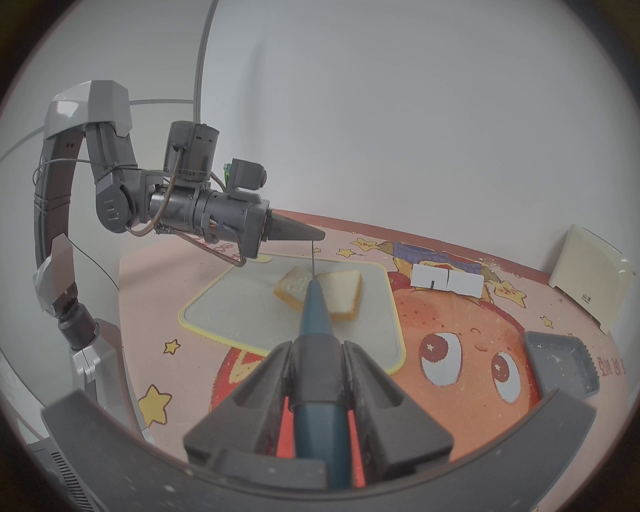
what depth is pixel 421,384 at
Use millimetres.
113
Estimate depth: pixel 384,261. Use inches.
12.3
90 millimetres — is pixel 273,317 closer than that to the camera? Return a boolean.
false
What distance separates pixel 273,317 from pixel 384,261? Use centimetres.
22.2
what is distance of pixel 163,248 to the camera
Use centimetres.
35.8
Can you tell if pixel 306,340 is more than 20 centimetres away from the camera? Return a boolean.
false
